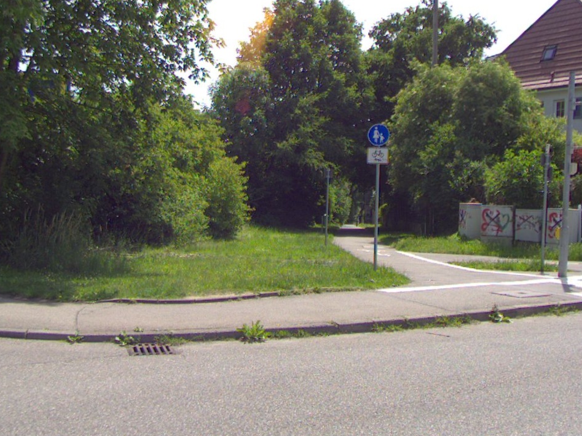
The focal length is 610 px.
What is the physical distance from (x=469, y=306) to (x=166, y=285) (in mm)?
4313

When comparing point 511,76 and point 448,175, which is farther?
point 511,76

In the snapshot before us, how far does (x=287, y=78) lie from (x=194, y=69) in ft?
87.6

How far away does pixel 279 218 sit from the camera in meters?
40.0

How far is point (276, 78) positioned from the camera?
3766 cm

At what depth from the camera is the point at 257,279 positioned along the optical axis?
9718mm

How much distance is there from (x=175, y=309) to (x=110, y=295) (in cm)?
116

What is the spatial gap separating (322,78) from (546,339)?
31.9 m

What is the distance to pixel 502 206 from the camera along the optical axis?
21.1 metres

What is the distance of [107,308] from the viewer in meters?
7.70

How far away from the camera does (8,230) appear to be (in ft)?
38.4

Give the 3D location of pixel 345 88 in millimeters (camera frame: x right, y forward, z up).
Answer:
(3355, 38821, 7894)

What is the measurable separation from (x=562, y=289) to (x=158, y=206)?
11.7m

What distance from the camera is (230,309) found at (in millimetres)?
7907

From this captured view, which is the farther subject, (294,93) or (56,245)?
(294,93)

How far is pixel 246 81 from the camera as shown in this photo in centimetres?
3620

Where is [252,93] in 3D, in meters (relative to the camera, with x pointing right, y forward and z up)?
(-2.32, 35.75, 7.15)

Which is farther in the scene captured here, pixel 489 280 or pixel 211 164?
pixel 211 164

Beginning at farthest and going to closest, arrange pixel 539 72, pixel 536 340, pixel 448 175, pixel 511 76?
pixel 539 72
pixel 511 76
pixel 448 175
pixel 536 340

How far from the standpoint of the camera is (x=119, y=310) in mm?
7568

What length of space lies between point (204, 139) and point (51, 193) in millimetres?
14595

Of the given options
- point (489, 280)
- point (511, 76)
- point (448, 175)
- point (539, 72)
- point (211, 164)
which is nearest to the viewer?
point (489, 280)

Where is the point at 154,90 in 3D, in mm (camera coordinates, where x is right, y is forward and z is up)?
(-2879, 12451, 2589)
